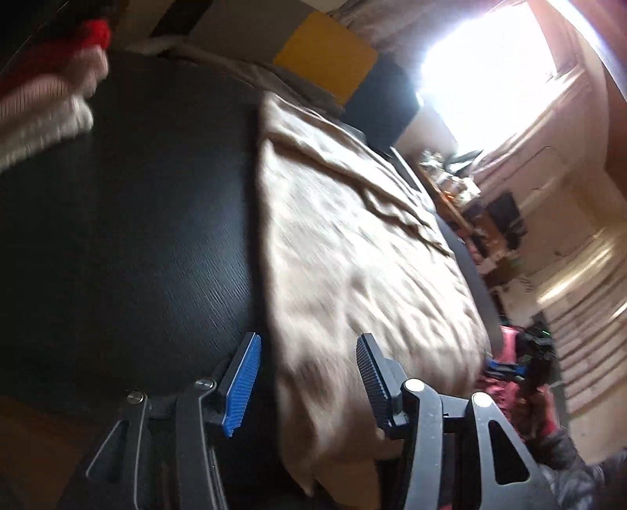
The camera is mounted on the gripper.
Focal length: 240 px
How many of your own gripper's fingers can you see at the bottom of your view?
I can see two gripper fingers.
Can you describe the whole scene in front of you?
I'm looking over a dark, flat surface with a beige piece of fabric spread on it and a small stack of folded red, pink and cream fabrics to one side. Behind it are blocks of grey, yellow and dark colour, and a bright window lights the room. A person's arm and another dark device with blue parts are visible off to the right.
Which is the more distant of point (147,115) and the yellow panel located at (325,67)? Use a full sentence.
Checking point (147,115) against the yellow panel located at (325,67), the farther from the camera turns out to be the yellow panel located at (325,67).
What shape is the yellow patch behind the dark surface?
Roughly rectangular
